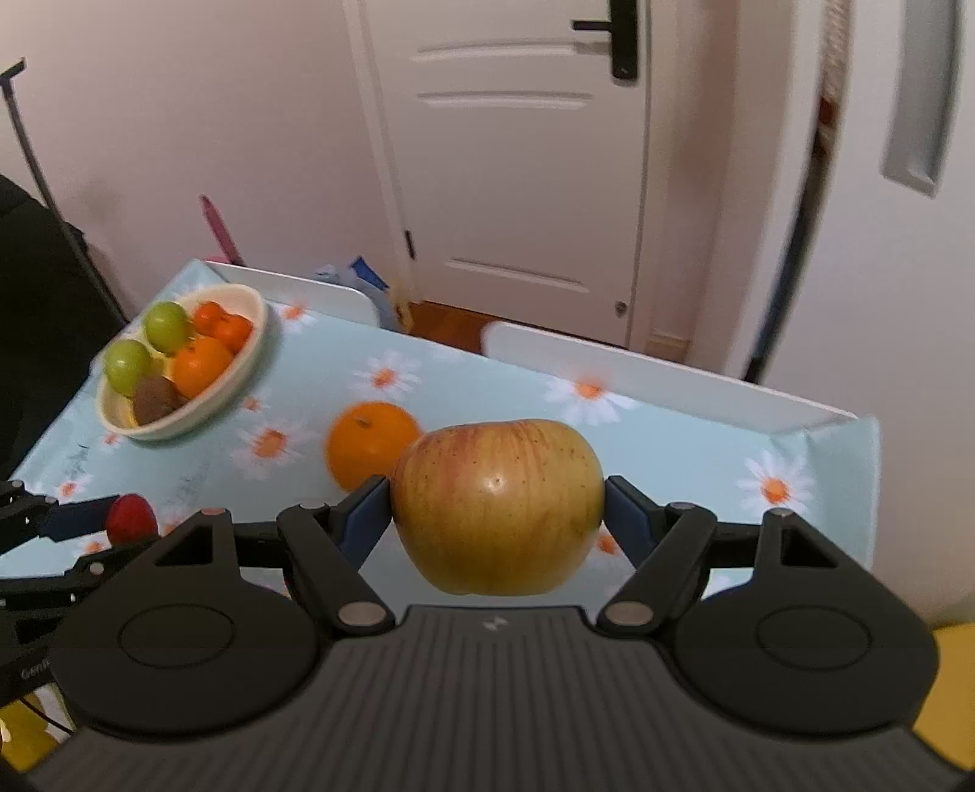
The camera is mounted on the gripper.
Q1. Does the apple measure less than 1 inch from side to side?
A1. No

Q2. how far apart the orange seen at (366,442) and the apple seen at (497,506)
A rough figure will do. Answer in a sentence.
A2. distance from the orange to the apple is roughly 6 inches

